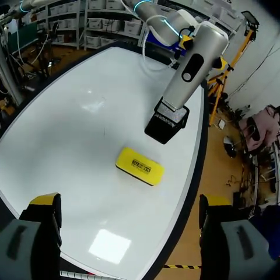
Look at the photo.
1. what is distance of the eraser seen at x=140, y=166 to the camera
A rough figure will do.
275 millimetres
2. Along the viewing direction, how far away is the surface at x=120, y=103? A rough figure will do.
374 millimetres
3. Tell me how far it is between the surface at x=120, y=103 and the eraser seen at x=140, y=166. A rough figure will do.
210 millimetres
4. For this photo, is the surface at x=135, y=40 or the surface at x=169, y=200 closer to the camera?
The surface at x=169, y=200
5. I'm trying to figure out if the surface at x=193, y=99 or the surface at x=222, y=167 is closer to the camera. Which?
The surface at x=193, y=99
6. For the surface at x=198, y=148 and the surface at x=225, y=90, whose distance to the camera is larger?
The surface at x=225, y=90
7. Could you tell me how far apart the surface at x=169, y=200 and the surface at x=135, y=40 really are? A rough figure will do.
2193 millimetres
